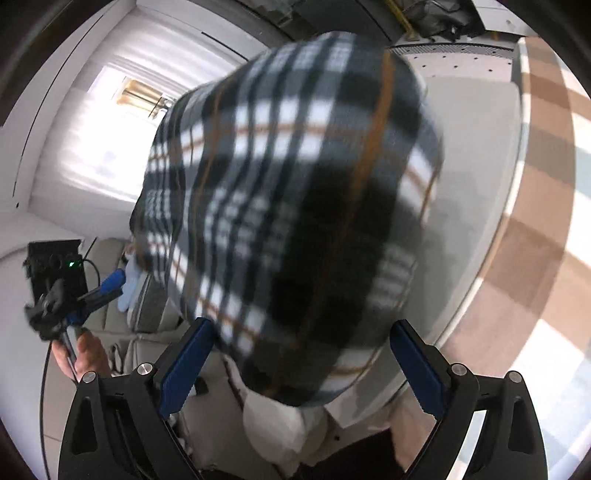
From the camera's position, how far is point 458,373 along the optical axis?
63mm

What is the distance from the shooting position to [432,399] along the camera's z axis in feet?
0.208

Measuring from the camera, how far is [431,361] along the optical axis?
7.4 cm

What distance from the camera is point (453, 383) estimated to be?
2.36 inches

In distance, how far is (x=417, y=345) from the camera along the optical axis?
86mm

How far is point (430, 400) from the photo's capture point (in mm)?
65

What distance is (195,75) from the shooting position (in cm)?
150.0

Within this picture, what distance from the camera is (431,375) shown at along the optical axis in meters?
0.068
